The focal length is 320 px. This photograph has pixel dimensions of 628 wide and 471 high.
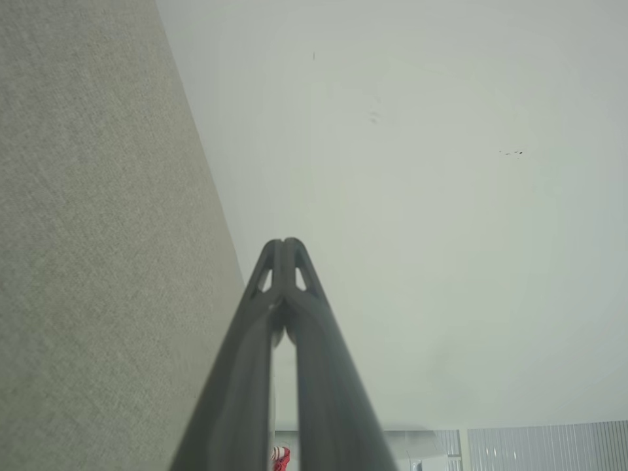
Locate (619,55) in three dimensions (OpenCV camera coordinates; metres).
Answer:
(0.504, -0.296, 0.513)

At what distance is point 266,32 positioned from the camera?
484mm

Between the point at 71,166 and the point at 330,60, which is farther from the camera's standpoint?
the point at 330,60

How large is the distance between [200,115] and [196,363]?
16.77 inches

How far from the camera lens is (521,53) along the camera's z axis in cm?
51.2

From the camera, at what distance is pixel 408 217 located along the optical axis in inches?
27.43

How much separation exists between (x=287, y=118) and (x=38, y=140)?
1.478 ft

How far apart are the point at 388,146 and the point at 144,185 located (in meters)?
0.465

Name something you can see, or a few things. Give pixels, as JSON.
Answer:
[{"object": "garment", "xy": [279, 458]}]

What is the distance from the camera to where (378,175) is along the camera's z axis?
636 mm

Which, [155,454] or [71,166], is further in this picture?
[155,454]

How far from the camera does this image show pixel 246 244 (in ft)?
2.385

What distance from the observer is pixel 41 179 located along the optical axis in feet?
0.505

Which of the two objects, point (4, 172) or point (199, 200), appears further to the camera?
point (199, 200)

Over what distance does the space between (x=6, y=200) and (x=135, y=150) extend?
11.6 centimetres

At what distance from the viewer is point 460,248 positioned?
75.3 centimetres

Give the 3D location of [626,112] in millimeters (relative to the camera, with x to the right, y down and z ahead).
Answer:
(565, -221, 571)

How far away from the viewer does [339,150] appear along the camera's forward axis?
0.603 metres
